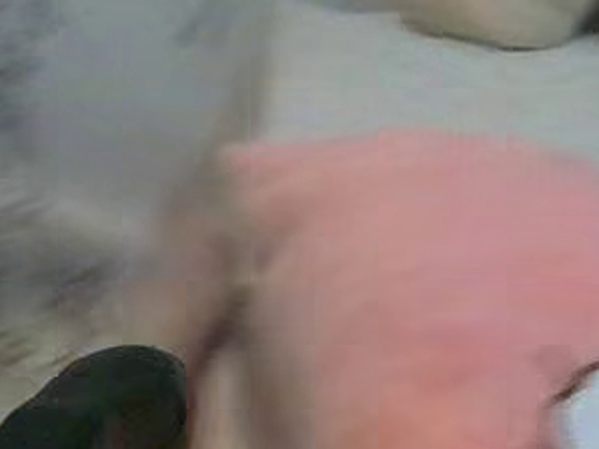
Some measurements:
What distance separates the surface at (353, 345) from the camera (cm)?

28.8 cm

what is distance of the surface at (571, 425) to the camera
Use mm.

242 mm

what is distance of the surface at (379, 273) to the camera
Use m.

0.324 m

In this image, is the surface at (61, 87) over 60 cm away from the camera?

no

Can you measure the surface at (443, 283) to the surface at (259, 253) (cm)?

10.9 cm

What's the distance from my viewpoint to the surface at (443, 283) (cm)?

31.2 cm

